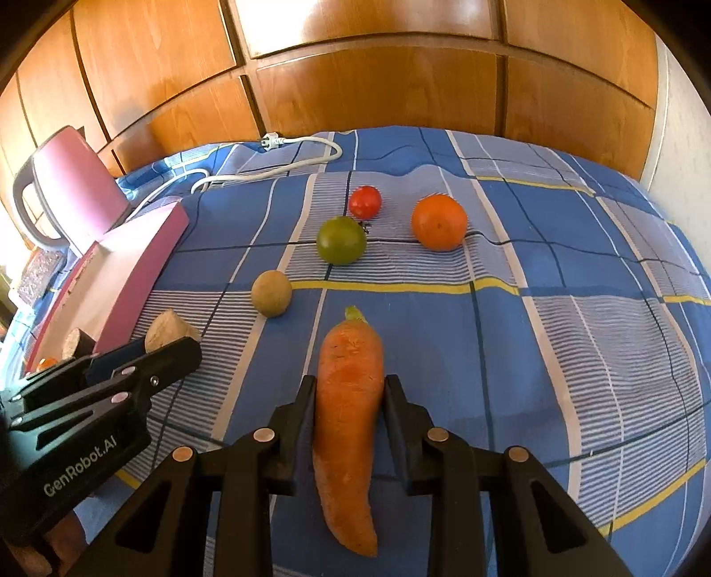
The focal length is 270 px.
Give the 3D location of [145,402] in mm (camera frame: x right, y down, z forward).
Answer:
(-81, 37, 82)

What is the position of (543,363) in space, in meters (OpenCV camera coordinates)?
(0.104, 0.029, 0.118)

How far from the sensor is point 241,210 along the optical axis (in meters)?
0.252

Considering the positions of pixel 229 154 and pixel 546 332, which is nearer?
pixel 546 332

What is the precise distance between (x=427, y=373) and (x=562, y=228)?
7.46 inches

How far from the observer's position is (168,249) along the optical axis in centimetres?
22.9

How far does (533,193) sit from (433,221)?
15.6cm

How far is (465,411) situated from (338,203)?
19.9 cm

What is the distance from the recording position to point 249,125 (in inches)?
14.29

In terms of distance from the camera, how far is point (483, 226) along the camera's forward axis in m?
0.190

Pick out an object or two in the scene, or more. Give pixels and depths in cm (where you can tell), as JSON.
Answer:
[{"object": "wooden wardrobe", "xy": [356, 80], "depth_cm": 29.6}, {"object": "orange", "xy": [438, 221], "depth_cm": 16.2}, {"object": "tan round fruit", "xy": [272, 294], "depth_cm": 15.6}, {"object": "pink kettle", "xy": [71, 177]}, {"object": "red tomato", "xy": [364, 201], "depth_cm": 20.3}, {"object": "carrot", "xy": [349, 399], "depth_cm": 10.1}]

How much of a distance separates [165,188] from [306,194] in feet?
1.064

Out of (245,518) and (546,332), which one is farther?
(546,332)

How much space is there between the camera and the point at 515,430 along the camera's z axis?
0.321 ft

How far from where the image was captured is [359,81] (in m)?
0.297

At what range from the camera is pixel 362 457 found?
9.4 centimetres

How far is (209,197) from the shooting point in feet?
0.866

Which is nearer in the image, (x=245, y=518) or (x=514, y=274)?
(x=245, y=518)
